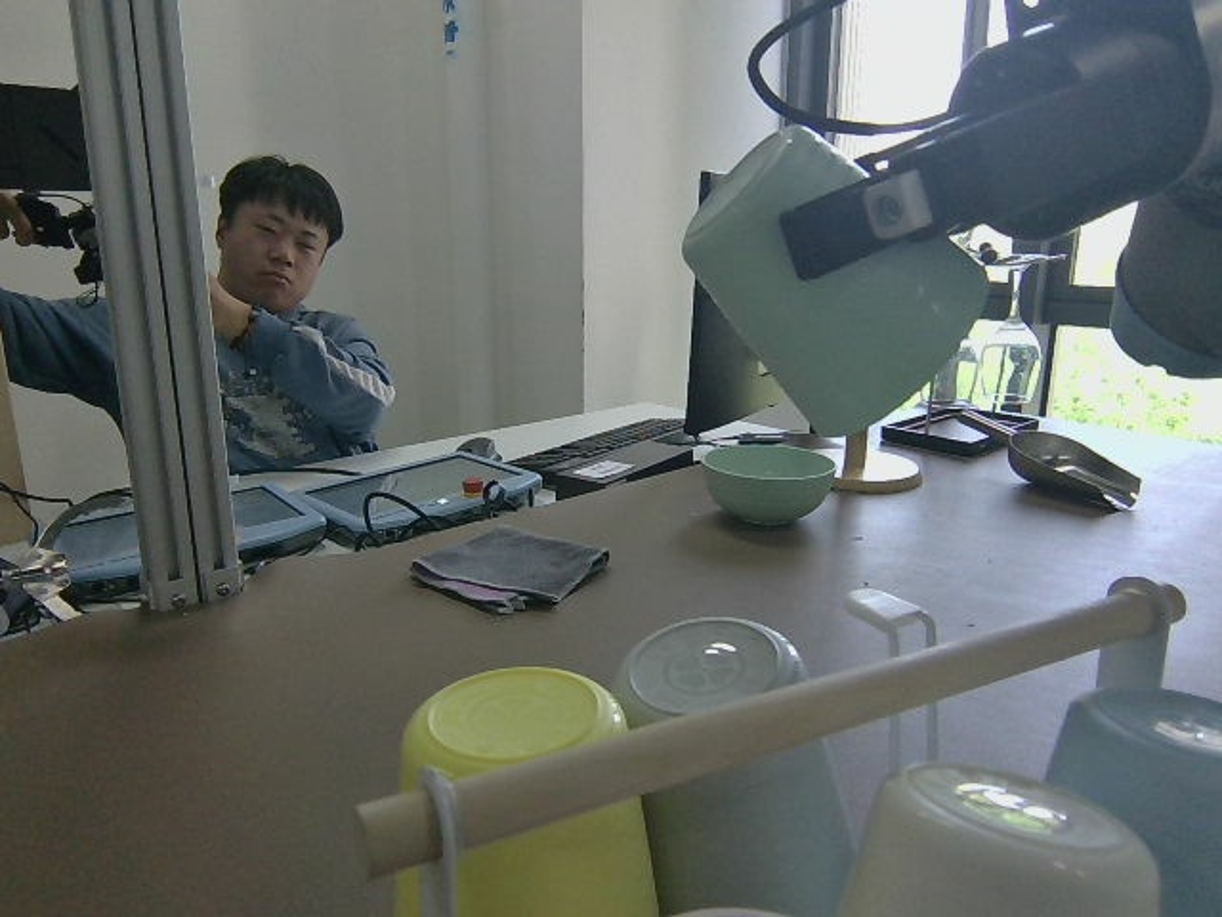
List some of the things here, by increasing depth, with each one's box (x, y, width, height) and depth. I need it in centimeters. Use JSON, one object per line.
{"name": "white cup", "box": [840, 764, 319, 153], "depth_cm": 18.5}
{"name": "yellow cup", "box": [397, 667, 262, 250], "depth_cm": 20.9}
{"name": "blue cup", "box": [1046, 690, 176, 227], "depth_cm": 20.9}
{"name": "gray cup", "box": [613, 617, 240, 300], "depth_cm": 24.1}
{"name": "gray cloth", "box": [411, 525, 198, 88], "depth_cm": 73.2}
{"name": "green bowl", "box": [703, 445, 133, 80], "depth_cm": 83.4}
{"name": "metal scoop", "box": [960, 411, 182, 97], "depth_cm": 98.4}
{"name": "computer monitor", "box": [0, 84, 92, 107], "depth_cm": 106.4}
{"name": "computer monitor", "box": [684, 172, 101, 264], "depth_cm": 117.5}
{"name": "black tray", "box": [880, 407, 159, 50], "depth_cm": 121.1}
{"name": "wine glass", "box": [980, 246, 84, 167], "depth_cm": 127.2}
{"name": "black keyboard", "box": [510, 418, 174, 62], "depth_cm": 145.5}

